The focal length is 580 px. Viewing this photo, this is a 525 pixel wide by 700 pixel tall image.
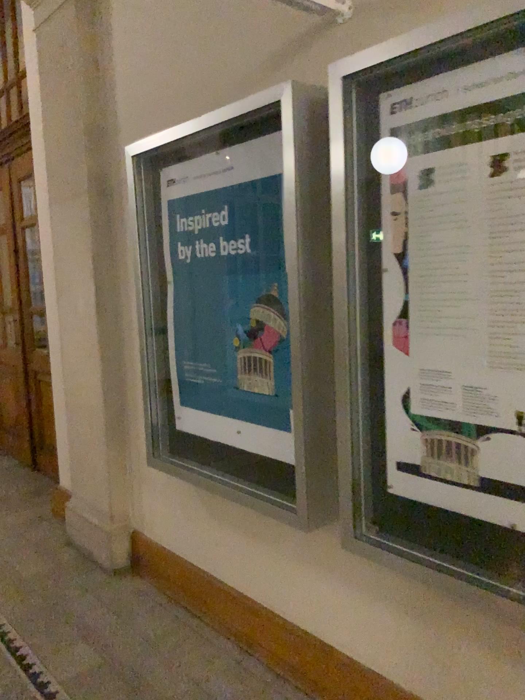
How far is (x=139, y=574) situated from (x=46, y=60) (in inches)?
114

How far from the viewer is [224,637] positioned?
2604 millimetres

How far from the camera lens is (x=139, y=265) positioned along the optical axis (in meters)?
2.75

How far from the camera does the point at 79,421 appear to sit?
11.5 ft

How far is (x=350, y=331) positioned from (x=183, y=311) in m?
0.98

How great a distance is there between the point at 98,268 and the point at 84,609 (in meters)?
1.77

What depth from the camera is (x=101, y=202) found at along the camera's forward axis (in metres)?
3.20

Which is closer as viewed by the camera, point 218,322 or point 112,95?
point 218,322

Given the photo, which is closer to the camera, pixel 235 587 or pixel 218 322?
pixel 218 322

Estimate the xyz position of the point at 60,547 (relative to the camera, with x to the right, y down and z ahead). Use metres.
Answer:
(-1.22, 1.24, 3.53)

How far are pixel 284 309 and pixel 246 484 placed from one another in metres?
0.72

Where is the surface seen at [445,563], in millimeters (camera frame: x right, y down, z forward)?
(503, 603, 1592)

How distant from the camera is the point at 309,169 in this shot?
196 centimetres

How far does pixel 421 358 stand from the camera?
1.68 meters

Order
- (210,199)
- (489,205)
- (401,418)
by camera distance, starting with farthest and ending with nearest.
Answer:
(210,199), (401,418), (489,205)

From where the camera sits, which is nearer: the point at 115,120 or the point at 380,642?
the point at 380,642

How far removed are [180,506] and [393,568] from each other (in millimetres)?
1386

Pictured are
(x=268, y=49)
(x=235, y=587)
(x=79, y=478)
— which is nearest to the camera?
(x=268, y=49)

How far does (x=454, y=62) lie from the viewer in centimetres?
150

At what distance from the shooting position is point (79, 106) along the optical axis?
3180 mm

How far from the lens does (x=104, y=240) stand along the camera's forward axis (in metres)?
3.20

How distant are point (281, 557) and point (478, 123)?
174cm

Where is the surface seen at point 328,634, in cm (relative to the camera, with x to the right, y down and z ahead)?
(25, 109, 218)
